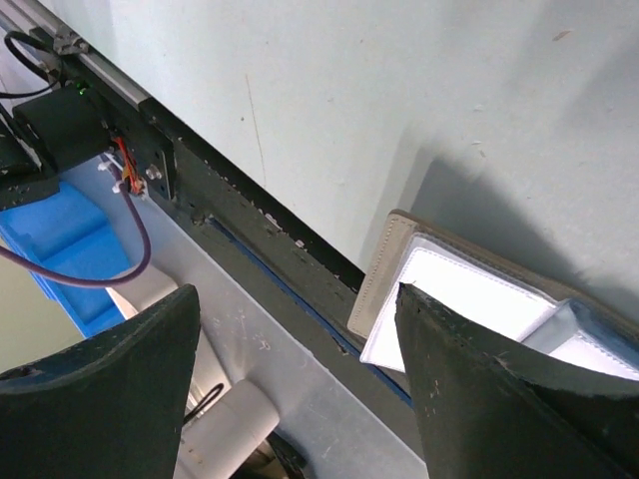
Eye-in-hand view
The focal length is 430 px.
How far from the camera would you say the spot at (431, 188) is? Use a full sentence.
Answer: The camera sees the spot at (431, 188) at a depth of 18.8 cm.
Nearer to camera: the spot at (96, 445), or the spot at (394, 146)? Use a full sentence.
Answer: Looking at the spot at (96, 445) and the spot at (394, 146), the camera sits closer to the spot at (96, 445).
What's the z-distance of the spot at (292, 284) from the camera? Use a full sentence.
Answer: Judging by eye, the spot at (292, 284) is 32.5 cm from the camera.
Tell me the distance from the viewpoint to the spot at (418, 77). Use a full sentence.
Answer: The estimated depth of the spot at (418, 77) from the camera is 16.2 cm.
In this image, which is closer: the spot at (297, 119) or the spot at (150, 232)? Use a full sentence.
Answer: Between the spot at (297, 119) and the spot at (150, 232), the one closer to the camera is the spot at (297, 119).
